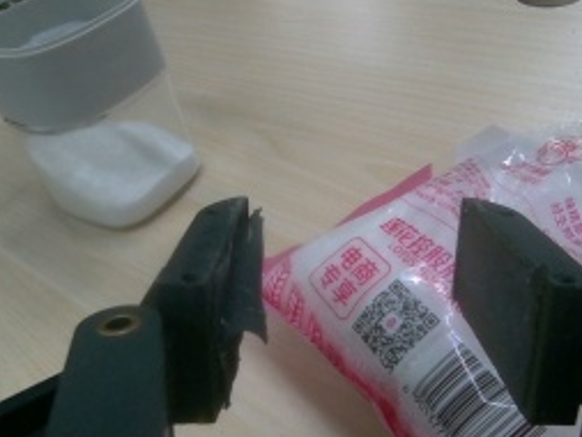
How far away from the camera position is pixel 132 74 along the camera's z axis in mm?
230

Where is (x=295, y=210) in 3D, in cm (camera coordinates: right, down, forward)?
(0.3, -0.4, 25.9)

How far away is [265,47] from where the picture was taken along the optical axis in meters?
0.41

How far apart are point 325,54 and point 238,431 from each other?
0.29m

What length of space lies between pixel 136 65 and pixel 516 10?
311 mm

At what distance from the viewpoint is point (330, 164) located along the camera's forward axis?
283 millimetres

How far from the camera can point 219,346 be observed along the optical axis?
0.245ft

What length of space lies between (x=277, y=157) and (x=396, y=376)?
17.9 cm

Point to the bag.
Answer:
[555,235]

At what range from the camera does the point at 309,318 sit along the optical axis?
178 millimetres

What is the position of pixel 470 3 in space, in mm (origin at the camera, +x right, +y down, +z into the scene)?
(152, -182, 410)

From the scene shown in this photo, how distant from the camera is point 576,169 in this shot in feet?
0.62

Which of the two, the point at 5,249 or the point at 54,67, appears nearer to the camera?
the point at 54,67

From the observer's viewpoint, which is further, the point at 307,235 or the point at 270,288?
the point at 307,235

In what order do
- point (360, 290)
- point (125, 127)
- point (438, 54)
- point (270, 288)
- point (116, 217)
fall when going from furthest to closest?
point (438, 54)
point (116, 217)
point (125, 127)
point (270, 288)
point (360, 290)

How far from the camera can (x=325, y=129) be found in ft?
1.01

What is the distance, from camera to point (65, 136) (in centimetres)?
23.0

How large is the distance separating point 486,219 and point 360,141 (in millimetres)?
211

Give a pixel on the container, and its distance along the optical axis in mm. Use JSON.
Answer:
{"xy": [93, 106], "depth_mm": 222}
